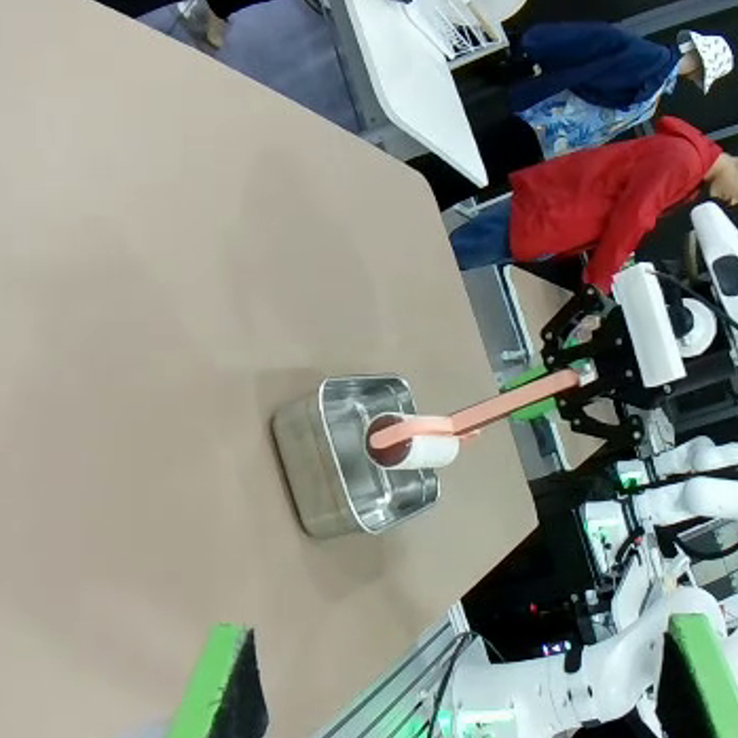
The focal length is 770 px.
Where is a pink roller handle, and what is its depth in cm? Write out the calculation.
Pixel: (464, 423)
Edge pixels: (370, 448), (579, 382)
Size in the image = sqrt((579 - 370)^2 + (448 - 382)^2) = 219 px
Physical size: about 17.0 cm
Depth = focal length * physical size / size in the image = 770 * 17.0 / 219 = 59.8 cm
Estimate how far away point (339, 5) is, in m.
1.176
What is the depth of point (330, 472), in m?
0.565
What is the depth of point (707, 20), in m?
3.935
